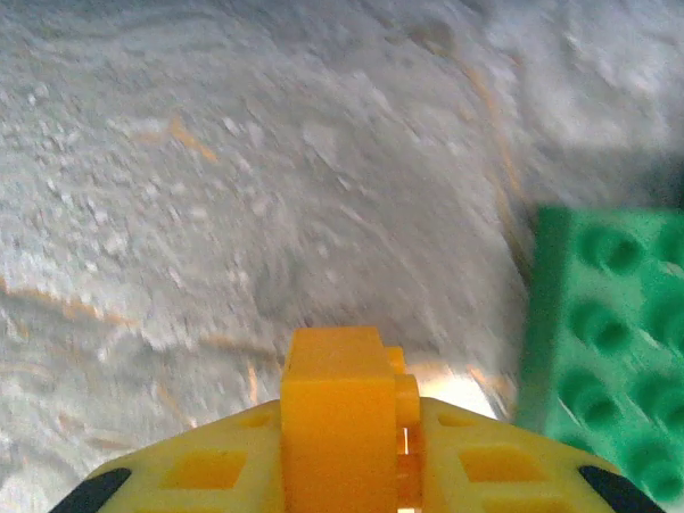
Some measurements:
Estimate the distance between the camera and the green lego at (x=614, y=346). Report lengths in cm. The depth of the green lego at (x=614, y=346) is 9.1 centimetres.
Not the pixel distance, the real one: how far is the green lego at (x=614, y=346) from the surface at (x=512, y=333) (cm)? The distance of the green lego at (x=614, y=346) from the surface at (x=512, y=333) is about 2.4 centimetres.
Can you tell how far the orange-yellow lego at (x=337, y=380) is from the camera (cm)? From the lens, the orange-yellow lego at (x=337, y=380) is about 7.3 centimetres away.
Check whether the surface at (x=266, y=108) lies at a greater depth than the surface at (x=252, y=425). Yes.
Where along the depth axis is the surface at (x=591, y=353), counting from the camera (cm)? The scene depth at the surface at (x=591, y=353) is 9.1 centimetres.
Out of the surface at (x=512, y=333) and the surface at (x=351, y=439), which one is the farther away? Depth comparison of the surface at (x=512, y=333) and the surface at (x=351, y=439): the farther is the surface at (x=512, y=333).
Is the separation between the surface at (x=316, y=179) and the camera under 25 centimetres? Yes.
